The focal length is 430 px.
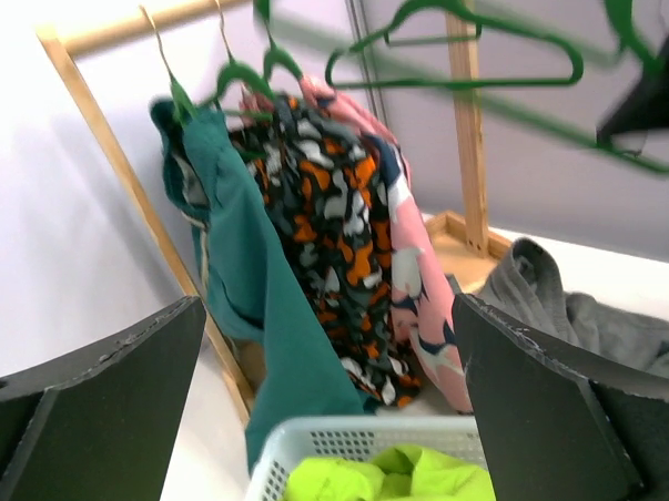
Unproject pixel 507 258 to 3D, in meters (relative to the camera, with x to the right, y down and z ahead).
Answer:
(0.281, 0.012, 0.713)

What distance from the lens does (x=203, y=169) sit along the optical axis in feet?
1.459

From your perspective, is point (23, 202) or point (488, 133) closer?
point (23, 202)

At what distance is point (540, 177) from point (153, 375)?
91.9 cm

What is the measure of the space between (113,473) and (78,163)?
2.165 feet

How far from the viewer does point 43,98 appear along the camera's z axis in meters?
0.588

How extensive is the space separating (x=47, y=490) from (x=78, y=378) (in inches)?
0.72

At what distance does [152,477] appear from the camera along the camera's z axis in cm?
10.8

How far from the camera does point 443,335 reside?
0.469m

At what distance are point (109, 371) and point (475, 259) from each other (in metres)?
0.821

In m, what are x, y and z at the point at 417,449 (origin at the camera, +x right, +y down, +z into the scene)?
(0.086, 0.206, 0.451)

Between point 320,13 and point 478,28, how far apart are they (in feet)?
1.253

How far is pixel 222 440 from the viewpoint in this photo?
0.679 m

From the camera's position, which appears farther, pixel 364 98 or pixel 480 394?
pixel 364 98

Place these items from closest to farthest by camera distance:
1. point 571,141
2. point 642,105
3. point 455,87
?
point 642,105
point 455,87
point 571,141

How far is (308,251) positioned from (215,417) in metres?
0.364

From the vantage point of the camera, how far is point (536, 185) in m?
0.899

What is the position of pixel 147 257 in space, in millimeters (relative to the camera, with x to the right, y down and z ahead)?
(-321, 11, 738)

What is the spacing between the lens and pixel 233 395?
70.1 cm

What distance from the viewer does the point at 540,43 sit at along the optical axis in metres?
0.750

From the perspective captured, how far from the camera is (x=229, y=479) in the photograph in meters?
0.621

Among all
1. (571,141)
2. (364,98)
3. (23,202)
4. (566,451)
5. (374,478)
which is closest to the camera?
(566,451)

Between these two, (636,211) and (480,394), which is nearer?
(480,394)
